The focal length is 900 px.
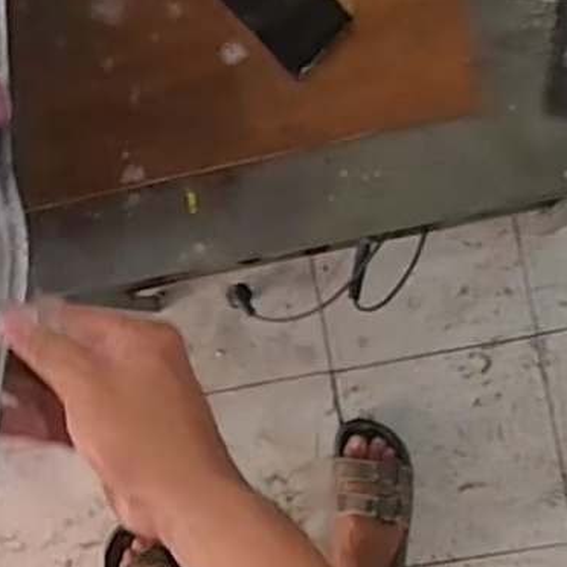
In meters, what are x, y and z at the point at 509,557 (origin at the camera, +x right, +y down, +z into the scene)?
(0.321, 0.387, 1.264)

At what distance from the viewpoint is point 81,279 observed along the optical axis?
758 millimetres

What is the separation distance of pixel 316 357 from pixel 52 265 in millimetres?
617

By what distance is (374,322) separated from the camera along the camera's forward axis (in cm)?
130.1

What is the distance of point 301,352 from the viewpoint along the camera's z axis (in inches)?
51.91

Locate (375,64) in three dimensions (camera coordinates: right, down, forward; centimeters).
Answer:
(7.2, -17.1, 70.6)

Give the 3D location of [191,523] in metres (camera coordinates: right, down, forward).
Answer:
(-0.041, 0.108, 0.404)

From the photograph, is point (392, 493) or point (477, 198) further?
point (392, 493)

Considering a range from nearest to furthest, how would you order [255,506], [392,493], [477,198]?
[255,506]
[477,198]
[392,493]

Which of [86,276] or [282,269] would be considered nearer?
[86,276]

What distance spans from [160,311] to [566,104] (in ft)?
2.495

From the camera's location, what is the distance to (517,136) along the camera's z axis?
0.693 metres

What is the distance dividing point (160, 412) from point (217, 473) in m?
0.039

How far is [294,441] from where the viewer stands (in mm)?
1312

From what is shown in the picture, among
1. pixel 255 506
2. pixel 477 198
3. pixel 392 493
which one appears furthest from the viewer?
pixel 392 493

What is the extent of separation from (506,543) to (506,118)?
2.534 ft

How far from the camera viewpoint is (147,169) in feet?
2.446

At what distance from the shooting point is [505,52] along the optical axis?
69.5 cm

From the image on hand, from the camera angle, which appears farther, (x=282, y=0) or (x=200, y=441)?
(x=282, y=0)

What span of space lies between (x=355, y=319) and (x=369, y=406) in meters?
0.127

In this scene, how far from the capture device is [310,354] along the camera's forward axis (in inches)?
51.82

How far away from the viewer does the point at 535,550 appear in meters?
1.257

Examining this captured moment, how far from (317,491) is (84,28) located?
770mm
